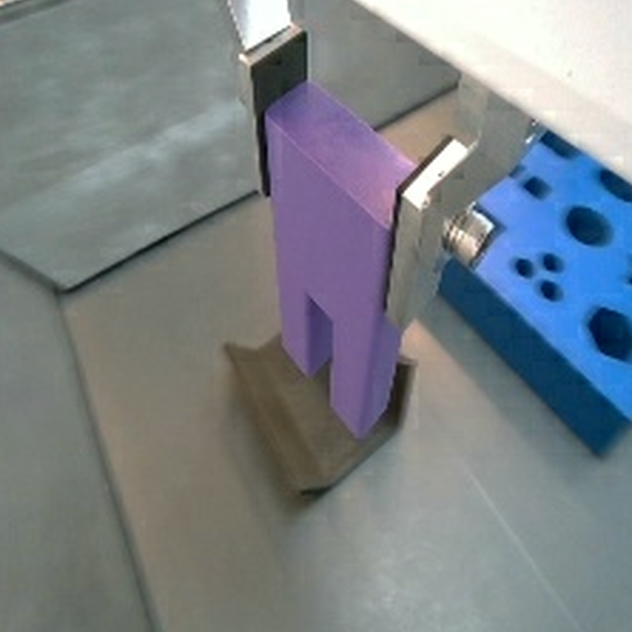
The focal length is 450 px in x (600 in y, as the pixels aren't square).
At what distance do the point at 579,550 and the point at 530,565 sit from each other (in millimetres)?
39

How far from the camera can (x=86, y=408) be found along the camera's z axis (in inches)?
15.42

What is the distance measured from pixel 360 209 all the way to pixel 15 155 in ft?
1.473

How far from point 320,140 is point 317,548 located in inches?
10.51

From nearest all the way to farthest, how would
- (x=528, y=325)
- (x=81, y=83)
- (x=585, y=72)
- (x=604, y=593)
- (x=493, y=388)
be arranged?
(x=585, y=72) → (x=604, y=593) → (x=528, y=325) → (x=493, y=388) → (x=81, y=83)

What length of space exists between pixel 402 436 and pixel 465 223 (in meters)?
0.290

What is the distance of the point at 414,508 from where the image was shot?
34.7 centimetres

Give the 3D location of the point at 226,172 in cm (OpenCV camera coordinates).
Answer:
(-10.2, -12.3, 50.6)

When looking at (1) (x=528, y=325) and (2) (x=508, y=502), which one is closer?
(2) (x=508, y=502)

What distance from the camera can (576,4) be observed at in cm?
6.3

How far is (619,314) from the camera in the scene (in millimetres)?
371

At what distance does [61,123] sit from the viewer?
0.446m

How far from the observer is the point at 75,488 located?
331 millimetres

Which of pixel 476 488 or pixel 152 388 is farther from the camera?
pixel 152 388

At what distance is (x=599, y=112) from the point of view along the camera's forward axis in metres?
0.064

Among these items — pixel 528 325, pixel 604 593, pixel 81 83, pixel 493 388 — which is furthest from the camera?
pixel 81 83

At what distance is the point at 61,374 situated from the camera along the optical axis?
0.388 m

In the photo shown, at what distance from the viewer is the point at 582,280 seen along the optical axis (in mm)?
388

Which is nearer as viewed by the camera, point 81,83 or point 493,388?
point 493,388

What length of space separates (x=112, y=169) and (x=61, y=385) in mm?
181

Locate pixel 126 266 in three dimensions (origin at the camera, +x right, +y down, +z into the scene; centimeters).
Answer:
(-20.1, -4.0, 47.2)

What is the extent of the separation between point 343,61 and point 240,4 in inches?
18.51

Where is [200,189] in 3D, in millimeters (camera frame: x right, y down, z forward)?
(-129, -106, 497)
